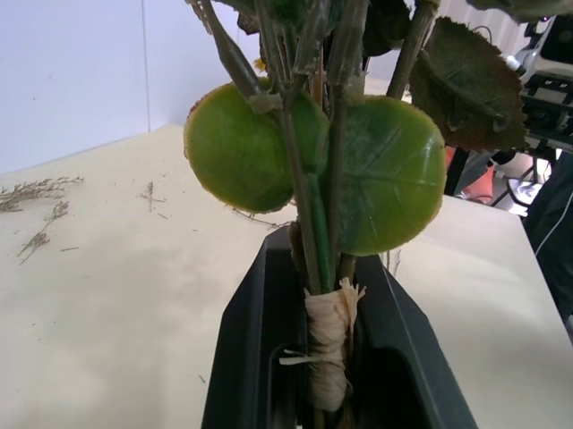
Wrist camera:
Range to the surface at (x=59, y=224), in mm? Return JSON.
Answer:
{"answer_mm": 440}
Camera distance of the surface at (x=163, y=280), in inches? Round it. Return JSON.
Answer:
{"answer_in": 15}
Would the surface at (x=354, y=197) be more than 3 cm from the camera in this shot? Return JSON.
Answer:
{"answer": true}
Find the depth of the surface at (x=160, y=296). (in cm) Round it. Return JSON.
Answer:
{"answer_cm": 36}
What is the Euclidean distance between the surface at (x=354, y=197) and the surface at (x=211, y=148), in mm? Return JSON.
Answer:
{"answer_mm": 29}
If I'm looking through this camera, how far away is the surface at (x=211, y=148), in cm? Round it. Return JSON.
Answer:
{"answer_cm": 7}
